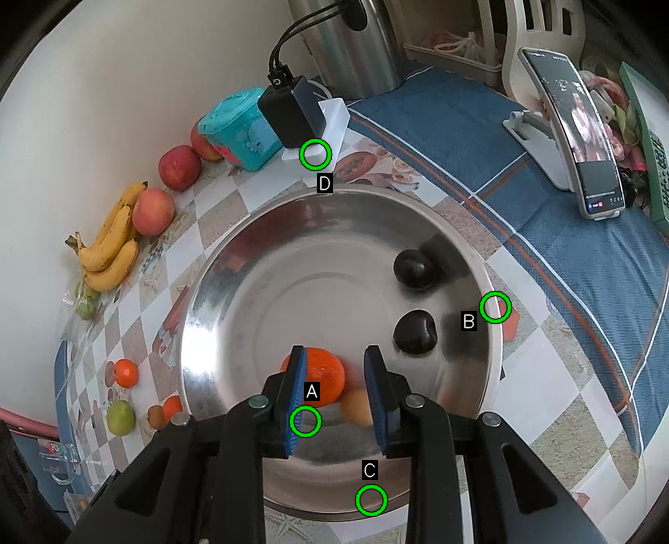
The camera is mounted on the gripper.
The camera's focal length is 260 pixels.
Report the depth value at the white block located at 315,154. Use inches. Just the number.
8.7
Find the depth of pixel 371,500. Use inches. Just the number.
4.2
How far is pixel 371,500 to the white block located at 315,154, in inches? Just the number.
10.8
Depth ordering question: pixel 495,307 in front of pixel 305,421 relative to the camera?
yes
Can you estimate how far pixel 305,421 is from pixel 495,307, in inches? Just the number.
5.7
